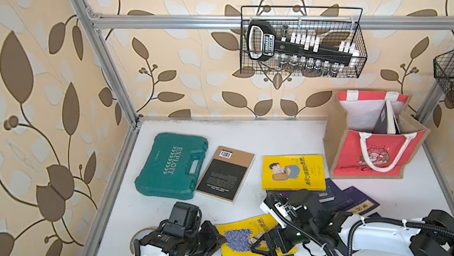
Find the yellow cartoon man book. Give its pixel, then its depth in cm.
(280, 172), 102.4 cm
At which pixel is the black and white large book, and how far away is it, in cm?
(388, 123), 92.3 cm
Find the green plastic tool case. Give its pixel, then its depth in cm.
(172, 168), 100.8 cm
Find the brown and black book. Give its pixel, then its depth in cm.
(223, 180), 102.3 cm
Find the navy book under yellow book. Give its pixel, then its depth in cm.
(332, 196), 95.2 cm
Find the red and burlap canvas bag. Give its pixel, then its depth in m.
(372, 134), 0.866 m
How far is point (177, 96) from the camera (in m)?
1.18
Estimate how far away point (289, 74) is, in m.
1.10
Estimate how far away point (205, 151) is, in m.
1.09
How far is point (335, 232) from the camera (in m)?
0.64
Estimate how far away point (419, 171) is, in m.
1.05
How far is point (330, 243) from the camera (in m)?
0.66
